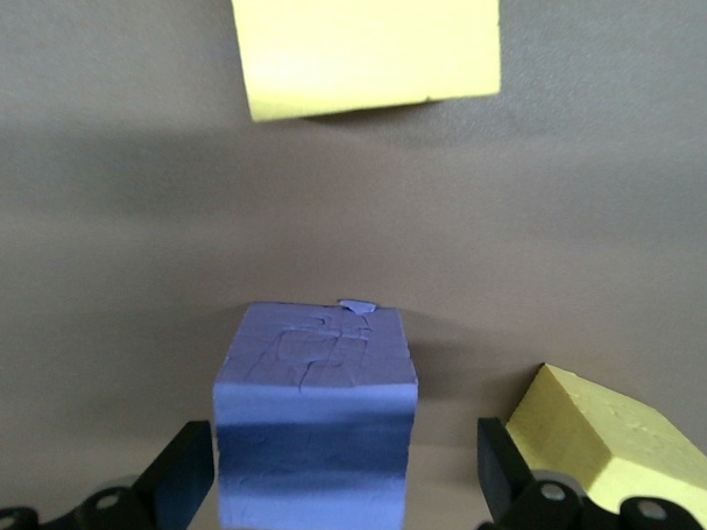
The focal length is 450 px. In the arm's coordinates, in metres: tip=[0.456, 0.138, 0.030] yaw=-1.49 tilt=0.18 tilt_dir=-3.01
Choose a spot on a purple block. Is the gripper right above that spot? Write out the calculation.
Purple block: at (315, 432)
Spot straight below the gripper: (345, 424)
Offset right in the picture ≈ -0.009 m
Offset up in the picture ≈ 0.014 m
Picture right, in the arm's axes = (cos(yaw), sin(yaw)) = (cos(-1.49), sin(-1.49)) = (0.081, -0.997)
Picture up, in the arm's axes = (-sin(yaw), cos(yaw)) = (0.997, 0.081)
Move = offset right × picture right + offset up × picture up = -0.009 × (0.081, -0.997) + 0.014 × (0.997, 0.081) = (0.013, 0.010) m
Goal = tip + move = (0.456, 0.138) + (0.013, 0.010) = (0.469, 0.148) m
Distance to move = √(0.013² + 0.010²) = 0.016 m
Lined up (within 0.02 m)? 0.016 < 0.02, so yes
